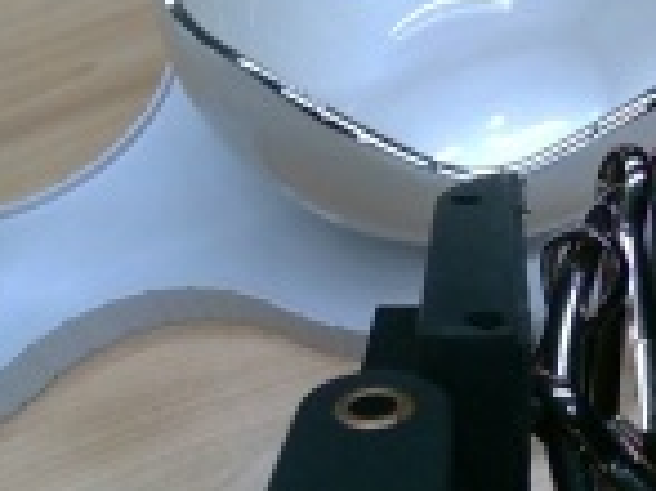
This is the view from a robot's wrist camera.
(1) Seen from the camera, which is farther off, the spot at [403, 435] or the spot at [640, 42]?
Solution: spot at [640, 42]
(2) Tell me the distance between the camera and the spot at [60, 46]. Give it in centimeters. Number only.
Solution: 33.2
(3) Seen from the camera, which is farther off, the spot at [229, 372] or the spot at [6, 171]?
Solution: spot at [6, 171]
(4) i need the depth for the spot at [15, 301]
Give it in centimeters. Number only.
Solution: 26.0
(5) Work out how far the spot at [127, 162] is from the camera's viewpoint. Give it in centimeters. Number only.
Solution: 28.0
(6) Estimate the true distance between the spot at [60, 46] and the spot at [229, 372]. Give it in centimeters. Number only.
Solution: 14.0
